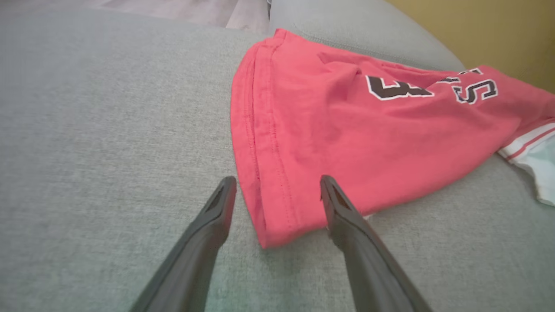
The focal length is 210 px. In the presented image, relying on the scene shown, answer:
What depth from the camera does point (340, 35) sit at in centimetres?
50.6

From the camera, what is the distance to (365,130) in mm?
170

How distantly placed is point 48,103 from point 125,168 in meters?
0.09

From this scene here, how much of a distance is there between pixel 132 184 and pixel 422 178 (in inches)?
7.71

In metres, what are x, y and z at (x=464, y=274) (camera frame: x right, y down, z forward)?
(0.120, 0.070, 0.131)

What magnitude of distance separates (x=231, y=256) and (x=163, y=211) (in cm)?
4.6

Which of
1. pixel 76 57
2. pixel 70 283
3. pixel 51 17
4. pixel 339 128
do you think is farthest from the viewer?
pixel 51 17

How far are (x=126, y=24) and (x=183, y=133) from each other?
8.96 inches

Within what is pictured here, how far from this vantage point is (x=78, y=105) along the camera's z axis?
5.93 inches

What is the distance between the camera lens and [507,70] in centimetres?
54.9

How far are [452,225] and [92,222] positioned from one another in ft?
0.75

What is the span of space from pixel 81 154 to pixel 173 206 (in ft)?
0.23

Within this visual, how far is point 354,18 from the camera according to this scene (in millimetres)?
564

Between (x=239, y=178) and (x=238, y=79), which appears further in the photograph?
(x=238, y=79)

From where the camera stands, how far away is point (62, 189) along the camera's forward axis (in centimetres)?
11.4

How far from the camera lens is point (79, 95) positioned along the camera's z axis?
15.8 cm

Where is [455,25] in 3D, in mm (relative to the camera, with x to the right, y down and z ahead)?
(624, -497, 709)

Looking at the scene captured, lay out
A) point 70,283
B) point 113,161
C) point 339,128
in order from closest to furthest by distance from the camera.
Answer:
point 70,283
point 113,161
point 339,128

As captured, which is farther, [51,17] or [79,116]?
[51,17]

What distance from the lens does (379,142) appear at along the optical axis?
16.5 cm

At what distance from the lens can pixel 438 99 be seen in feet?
0.68

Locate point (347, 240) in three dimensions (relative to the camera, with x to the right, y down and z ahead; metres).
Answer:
(0.026, 0.028, 0.078)
